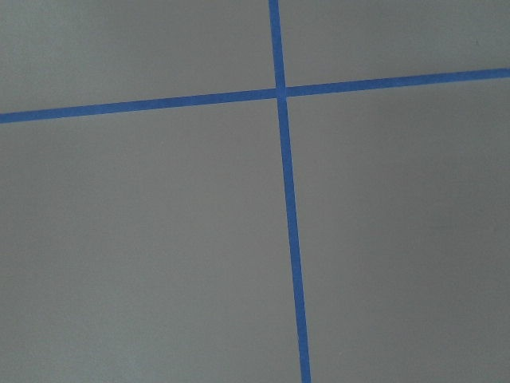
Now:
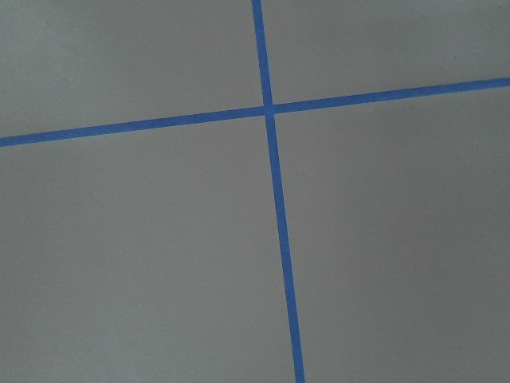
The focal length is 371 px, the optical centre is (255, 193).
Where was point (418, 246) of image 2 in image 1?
[432, 239]
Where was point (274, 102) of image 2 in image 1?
[287, 84]
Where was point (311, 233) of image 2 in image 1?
[321, 223]
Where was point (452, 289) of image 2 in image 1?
[464, 284]
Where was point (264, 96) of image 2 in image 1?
[277, 78]
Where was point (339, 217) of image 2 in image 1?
[351, 207]
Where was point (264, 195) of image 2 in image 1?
[273, 182]
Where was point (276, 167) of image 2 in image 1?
[286, 153]
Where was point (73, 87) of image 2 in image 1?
[75, 62]
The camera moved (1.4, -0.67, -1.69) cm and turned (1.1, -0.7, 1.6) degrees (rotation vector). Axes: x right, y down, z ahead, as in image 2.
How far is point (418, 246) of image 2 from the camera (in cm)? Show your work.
Match in image 1: (432, 239)
Lens distortion: small
With the camera's turn undone = (432, 239) rotated by (-1.1, 0.7, -1.6) degrees = (439, 241)
Parallax in x = 439 − 418 = 21 px
Pixels from centre = 439 − 255 = 184 px
Depth = (focal length × move right − pixels from centre × move ahead) / parallax = (371 × 1.4 − 184 × (-1.69)) / 21 = (519.4 − (-310.96)) / 21 = 830.36 / 21 = 39.5 cm
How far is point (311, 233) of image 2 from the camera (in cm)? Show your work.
Match in image 1: (321, 223)
Lens distortion: small
With the camera's turn undone = (321, 223) rotated by (-1.1, 0.7, -1.6) degrees = (327, 228)
Parallax in x = 327 − 311 = 16 px
Pixels from centre = 327 − 255 = 72 px
Depth = (focal length × move right − pixels from centre × move ahead) / parallax = (371 × 1.4 − 72 × (-1.69)) / 16 = (519.4 − (-121.68)) / 16 = 641.08 / 16 = 40.1 cm
